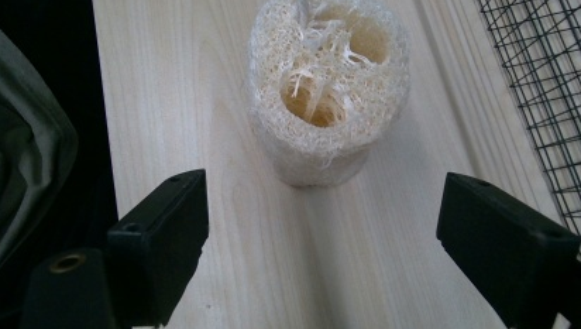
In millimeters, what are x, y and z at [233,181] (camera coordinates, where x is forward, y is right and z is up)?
(179, -33, -10)

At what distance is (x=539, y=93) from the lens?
183 mm

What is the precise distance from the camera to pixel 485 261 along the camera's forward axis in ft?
0.25

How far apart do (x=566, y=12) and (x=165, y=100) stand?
0.26m

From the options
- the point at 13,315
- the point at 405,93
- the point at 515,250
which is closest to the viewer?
the point at 515,250

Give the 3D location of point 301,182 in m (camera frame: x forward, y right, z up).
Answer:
(0.170, 0.006, -0.010)

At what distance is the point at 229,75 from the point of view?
0.629 ft

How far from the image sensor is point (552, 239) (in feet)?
0.20

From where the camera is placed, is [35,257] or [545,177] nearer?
[545,177]

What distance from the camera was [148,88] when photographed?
19.1cm

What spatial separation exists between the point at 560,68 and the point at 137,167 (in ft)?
0.87

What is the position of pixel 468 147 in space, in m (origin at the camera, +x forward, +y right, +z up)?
(0.178, 0.105, 0.010)

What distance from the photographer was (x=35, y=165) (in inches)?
10.58

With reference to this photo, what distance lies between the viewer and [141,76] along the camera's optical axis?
0.19 m

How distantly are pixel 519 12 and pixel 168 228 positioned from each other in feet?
0.79

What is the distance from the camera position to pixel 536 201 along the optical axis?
171 millimetres

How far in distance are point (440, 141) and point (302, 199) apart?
88mm

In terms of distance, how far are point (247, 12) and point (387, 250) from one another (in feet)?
0.56

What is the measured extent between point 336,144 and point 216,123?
0.10m

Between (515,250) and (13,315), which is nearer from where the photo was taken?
(515,250)

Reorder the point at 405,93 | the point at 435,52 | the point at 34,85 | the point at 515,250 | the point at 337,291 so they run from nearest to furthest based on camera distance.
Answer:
the point at 515,250 → the point at 405,93 → the point at 337,291 → the point at 435,52 → the point at 34,85

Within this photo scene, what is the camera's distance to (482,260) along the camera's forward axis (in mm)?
78

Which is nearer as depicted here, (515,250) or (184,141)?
(515,250)
